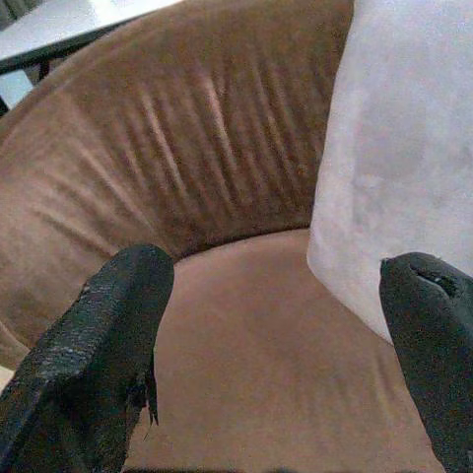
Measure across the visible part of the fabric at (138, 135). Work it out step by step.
Physical size ≈ 38.4 cm
Opposite edges: (94, 43), (194, 252)
Apparent size = √((194 - 94)² + (252 - 43)²) = 232 px
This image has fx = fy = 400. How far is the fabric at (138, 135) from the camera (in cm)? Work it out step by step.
Depth = focal length · physical size / apparent size = 400 · 38.4 / 232 = 66.2 cm
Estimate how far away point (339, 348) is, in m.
0.512
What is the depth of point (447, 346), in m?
0.071
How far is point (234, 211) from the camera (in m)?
0.691
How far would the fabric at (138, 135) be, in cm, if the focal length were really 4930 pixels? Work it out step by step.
Depth = focal length · physical size / apparent size = 4930 · 38.4 / 232 = 816.0 cm
